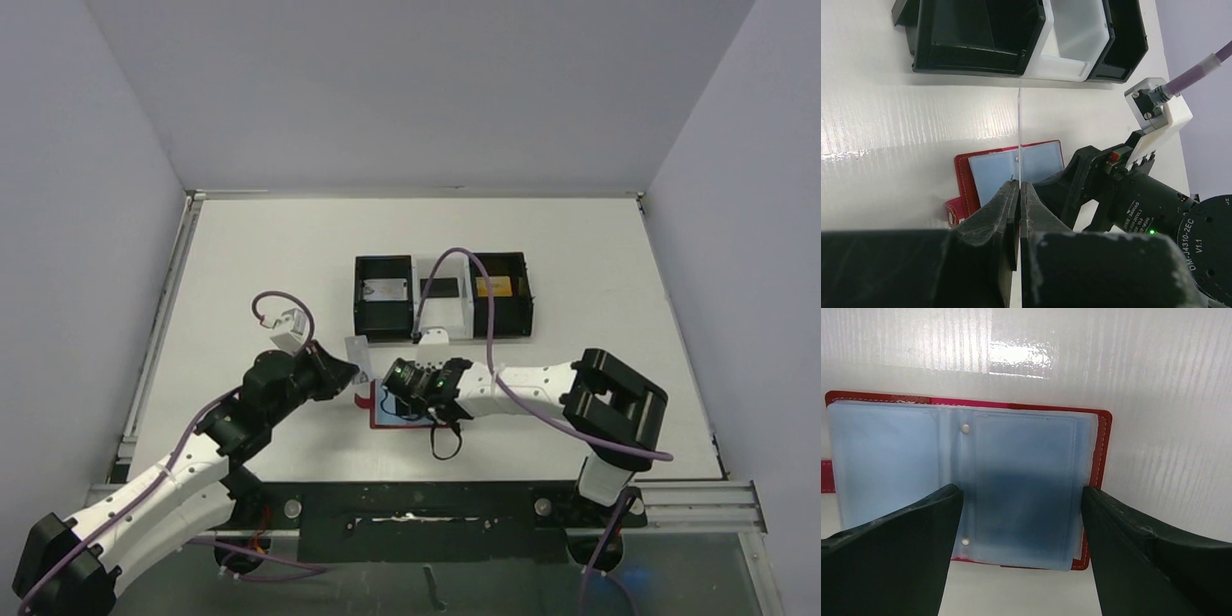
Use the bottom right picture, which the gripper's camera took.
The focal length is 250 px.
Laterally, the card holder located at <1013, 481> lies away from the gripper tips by 0.4 centimetres left.
